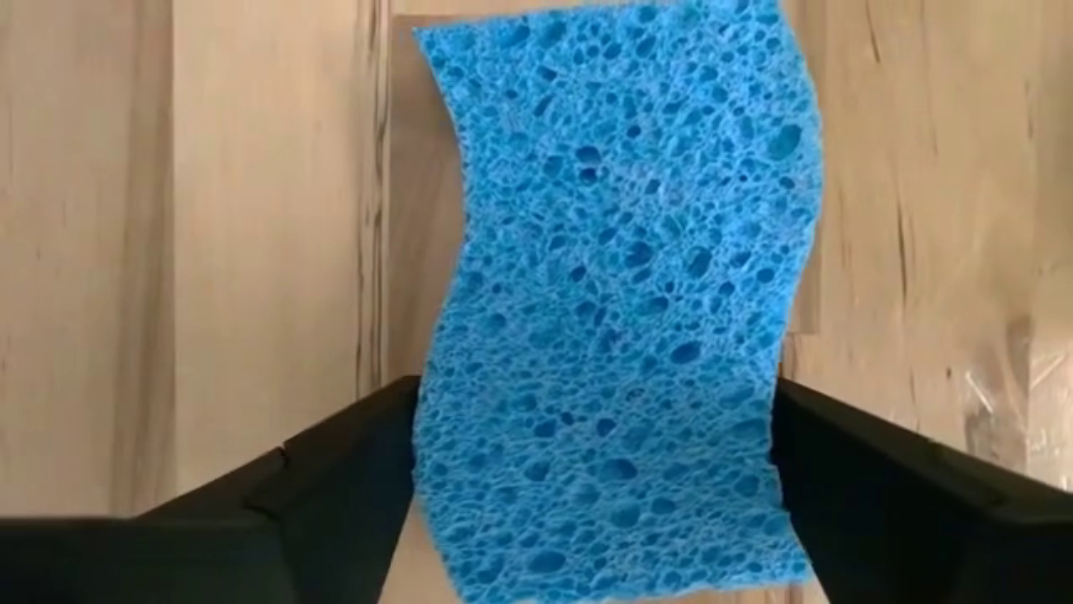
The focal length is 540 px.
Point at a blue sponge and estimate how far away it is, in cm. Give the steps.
Location: (634, 114)
Edge pixels: (449, 300), (791, 301)
Size in the image = sqrt((791 - 449)^2 + (301 - 300)^2) = 342 px
Real size: about 5.6 cm
Depth = focal length * real size / size in the image = 540 * 5.6 / 342 = 8.8 cm
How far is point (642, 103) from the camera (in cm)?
8.8
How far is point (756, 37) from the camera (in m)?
0.087
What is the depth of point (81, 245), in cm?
10.7
